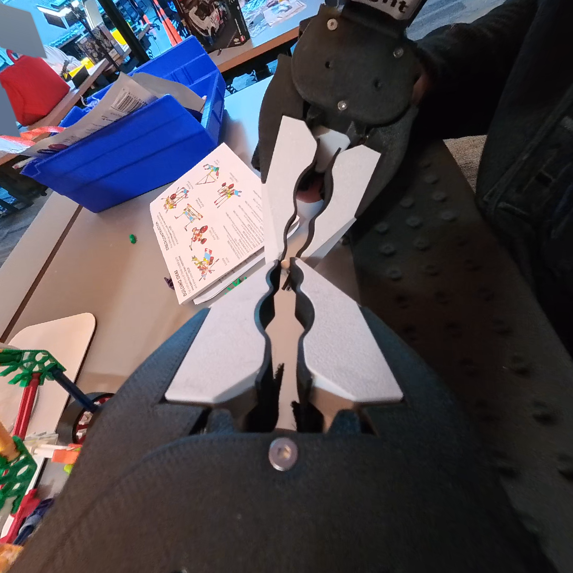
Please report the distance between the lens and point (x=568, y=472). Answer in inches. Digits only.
4.1

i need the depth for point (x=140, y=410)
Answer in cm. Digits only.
6.1

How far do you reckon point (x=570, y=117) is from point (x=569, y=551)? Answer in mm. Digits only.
199

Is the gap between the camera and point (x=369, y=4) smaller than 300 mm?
yes

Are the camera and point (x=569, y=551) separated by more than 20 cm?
no

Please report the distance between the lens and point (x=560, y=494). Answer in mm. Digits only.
102

